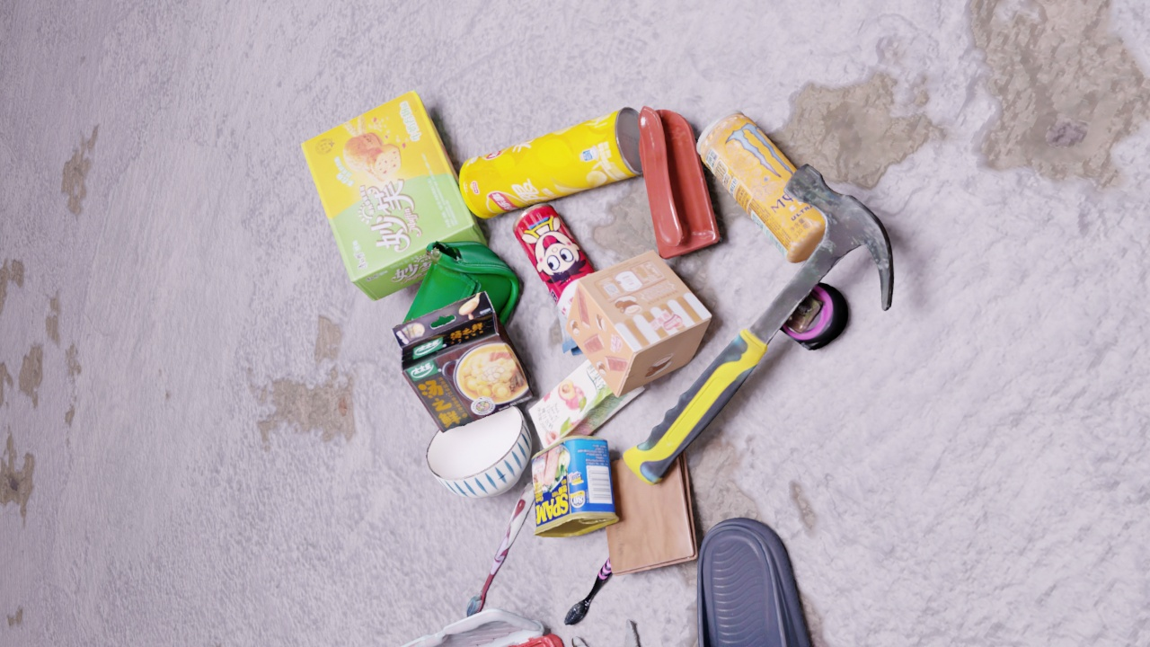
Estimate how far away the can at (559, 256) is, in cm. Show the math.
Edges: (518, 218), (568, 308)
True size across the view ≈ 11.1 cm
Apparent size = √((568 - 518)² + (308 - 218)²) = 103 px
Focal length ≈ 820 px
Depth = focal length × true size / apparent size = 820 × 11.1 / 103 = 88.4 cm
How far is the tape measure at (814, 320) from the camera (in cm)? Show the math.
Edges: (840, 292), (798, 343)
True size across the view ≈ 5.8 cm
Apparent size = √((840 - 798)² + (343 - 292)²) = 66 px
Depth = focal length × true size / apparent size = 820 × 5.8 / 66 = 72.1 cm
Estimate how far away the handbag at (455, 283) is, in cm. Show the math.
Edges: (416, 292), (520, 291)
True size across the view ≈ 11.7 cm
Apparent size = √((520 - 416)² + (292 - 291)²) = 104 px
Depth = focal length × true size / apparent size = 820 × 11.7 / 104 = 92.2 cm
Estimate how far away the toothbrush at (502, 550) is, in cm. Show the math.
Edges: (533, 485), (471, 615)
True size across the view ≈ 16.4 cm
Apparent size = √((533 - 471)² + (615 - 485)²) = 144 px
Depth = focal length × true size / apparent size = 820 × 16.4 / 144 = 93.4 cm
